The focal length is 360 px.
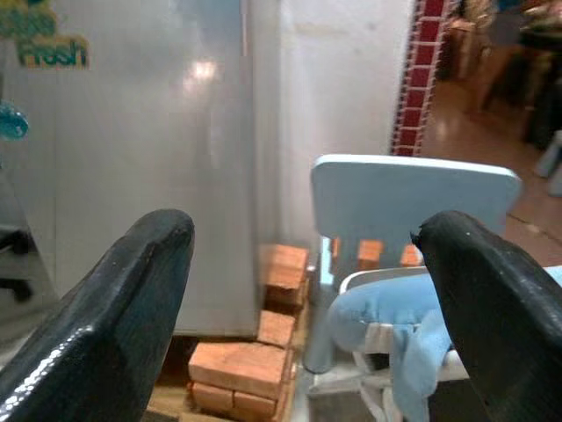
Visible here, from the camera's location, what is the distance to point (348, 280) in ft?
2.22

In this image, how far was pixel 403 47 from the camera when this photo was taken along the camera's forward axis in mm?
848

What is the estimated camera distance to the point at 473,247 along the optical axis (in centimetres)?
7.6

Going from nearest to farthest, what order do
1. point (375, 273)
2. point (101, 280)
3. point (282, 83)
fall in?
point (101, 280) < point (375, 273) < point (282, 83)

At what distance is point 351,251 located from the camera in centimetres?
74.6

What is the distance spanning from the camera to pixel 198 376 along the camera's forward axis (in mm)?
791

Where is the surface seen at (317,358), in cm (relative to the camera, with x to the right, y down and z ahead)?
(9.3, 40.4, 92.9)

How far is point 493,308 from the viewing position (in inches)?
2.74

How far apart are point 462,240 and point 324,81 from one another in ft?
2.99

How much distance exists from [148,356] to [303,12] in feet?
3.09

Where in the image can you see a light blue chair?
[412,199]

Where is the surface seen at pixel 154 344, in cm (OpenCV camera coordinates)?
(-2.7, 2.9, 7.4)

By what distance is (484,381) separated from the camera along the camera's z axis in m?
0.07

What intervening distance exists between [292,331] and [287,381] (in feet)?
0.38

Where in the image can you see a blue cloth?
[385,321]

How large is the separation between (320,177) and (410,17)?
1.555ft

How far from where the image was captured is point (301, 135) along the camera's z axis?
39.48 inches

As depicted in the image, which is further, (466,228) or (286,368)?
(286,368)

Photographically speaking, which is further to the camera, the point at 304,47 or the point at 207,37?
the point at 304,47
